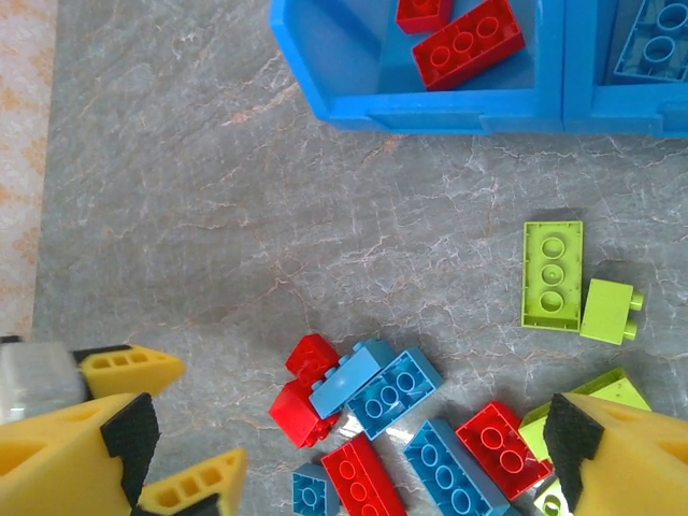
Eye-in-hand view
Is the spot at pixel x=622, y=327 or the spot at pixel x=564, y=295 the nearer one?
The spot at pixel x=622, y=327
Is the spot at pixel x=267, y=97 or the blue brick at x=650, y=38 the nearer one?
The blue brick at x=650, y=38
Is the spot at pixel x=354, y=69 or the spot at pixel x=262, y=456 the nearer one?
The spot at pixel x=354, y=69
